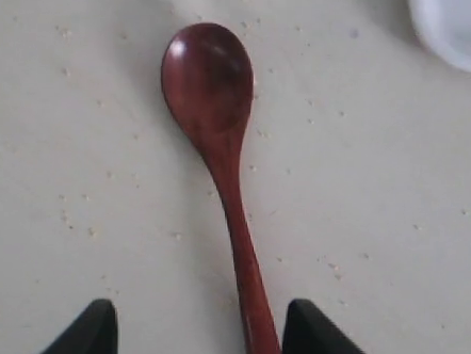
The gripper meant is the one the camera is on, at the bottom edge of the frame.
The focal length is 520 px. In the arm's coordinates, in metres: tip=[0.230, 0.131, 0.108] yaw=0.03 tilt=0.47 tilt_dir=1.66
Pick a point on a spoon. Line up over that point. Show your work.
Spoon: at (206, 73)
Spot straight below the gripper: (206, 295)
Gap right in the image ≈ -0.002 m
Gap up in the image ≈ 0.102 m
Image right, in the arm's axes = (cos(yaw), sin(yaw)) = (cos(0.03), sin(0.03)) = (1.000, 0.030)
Image up, in the arm's axes = (-sin(yaw), cos(yaw)) = (-0.030, 1.000)
Move = gap right × image right + gap up × image up = -0.002 × (1.000, 0.030) + 0.102 × (-0.030, 1.000) = (-0.005, 0.102) m
Target = tip + move = (0.230, 0.131) + (-0.005, 0.102) = (0.225, 0.233) m
Distance to move = √((-0.005)² + 0.102²) = 0.102 m
Already lined up (within 0.02 m)? 0.102 ≥ 0.02, so no
